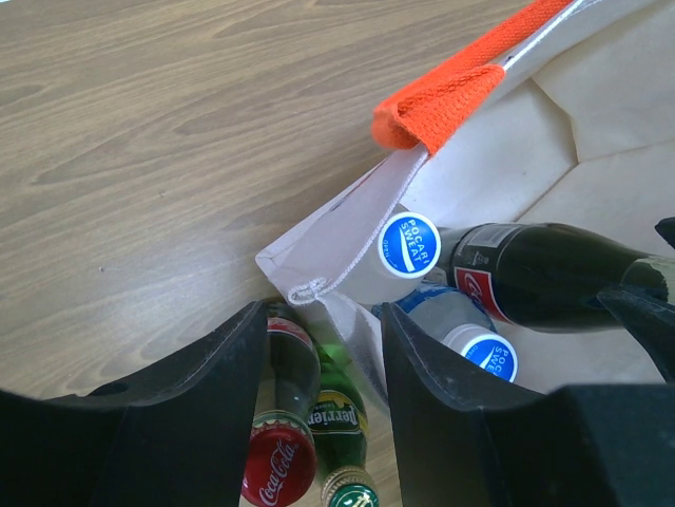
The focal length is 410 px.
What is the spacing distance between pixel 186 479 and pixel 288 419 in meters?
0.07

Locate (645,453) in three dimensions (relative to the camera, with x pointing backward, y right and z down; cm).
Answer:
(-3.0, 2.2, 1.4)

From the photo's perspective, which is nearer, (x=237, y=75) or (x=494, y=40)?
(x=494, y=40)

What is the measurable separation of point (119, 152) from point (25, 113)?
78 mm

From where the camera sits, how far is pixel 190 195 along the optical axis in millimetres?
361

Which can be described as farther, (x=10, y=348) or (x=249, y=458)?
(x=10, y=348)

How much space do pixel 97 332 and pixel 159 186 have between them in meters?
0.13

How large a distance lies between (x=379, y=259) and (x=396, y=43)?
0.30 m

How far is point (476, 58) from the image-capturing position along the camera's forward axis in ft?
0.47

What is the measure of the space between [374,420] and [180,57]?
14.72 inches

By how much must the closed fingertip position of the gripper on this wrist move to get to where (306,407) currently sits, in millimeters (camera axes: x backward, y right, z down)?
(-31, -9, 46)

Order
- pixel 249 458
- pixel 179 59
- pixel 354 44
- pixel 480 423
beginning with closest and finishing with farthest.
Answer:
pixel 480 423
pixel 249 458
pixel 179 59
pixel 354 44

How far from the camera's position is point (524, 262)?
0.21 m

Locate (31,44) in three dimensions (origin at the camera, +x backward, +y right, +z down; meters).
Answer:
(-0.338, -0.255, -0.176)

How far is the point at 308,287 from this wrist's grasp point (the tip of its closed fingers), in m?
0.02

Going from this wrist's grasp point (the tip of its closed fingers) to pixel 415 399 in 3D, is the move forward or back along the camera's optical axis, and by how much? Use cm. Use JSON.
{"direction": "back", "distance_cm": 6.6}

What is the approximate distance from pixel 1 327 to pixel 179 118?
0.23 meters

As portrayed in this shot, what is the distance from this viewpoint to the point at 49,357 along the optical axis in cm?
34.0

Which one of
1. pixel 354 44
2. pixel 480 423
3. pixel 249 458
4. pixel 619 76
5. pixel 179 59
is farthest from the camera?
pixel 354 44

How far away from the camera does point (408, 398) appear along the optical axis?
9.0 cm

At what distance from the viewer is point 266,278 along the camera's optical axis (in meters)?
0.37

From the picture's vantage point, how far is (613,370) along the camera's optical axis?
0.865ft

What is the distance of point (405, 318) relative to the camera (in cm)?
12.3

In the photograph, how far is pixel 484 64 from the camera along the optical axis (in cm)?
13.4

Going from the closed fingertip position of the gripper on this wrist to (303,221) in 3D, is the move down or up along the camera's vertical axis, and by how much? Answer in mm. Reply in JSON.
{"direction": "up", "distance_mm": 52}

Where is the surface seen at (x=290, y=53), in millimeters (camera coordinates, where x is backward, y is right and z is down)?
(-377, -46, -188)

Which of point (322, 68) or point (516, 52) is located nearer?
point (516, 52)
